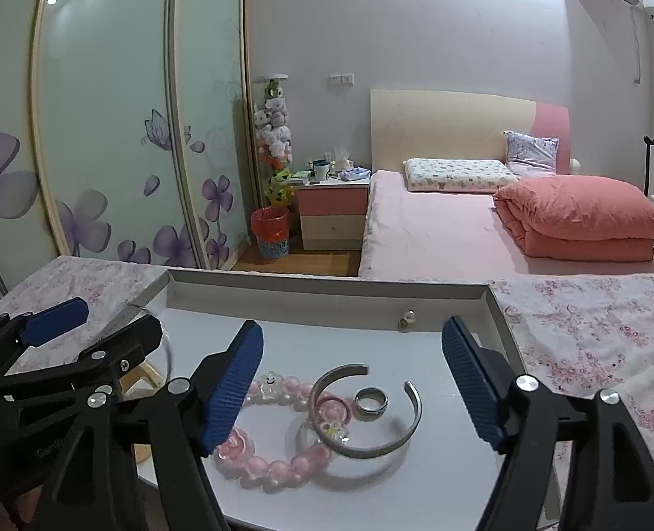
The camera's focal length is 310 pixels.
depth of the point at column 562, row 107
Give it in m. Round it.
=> 1.50 m.
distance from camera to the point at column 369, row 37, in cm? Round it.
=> 164 cm.
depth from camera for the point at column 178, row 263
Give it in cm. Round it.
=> 147 cm.
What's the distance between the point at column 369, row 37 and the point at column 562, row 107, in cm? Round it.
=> 147 cm.
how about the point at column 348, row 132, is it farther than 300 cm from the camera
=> No.
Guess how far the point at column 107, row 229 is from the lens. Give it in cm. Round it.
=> 98 cm.
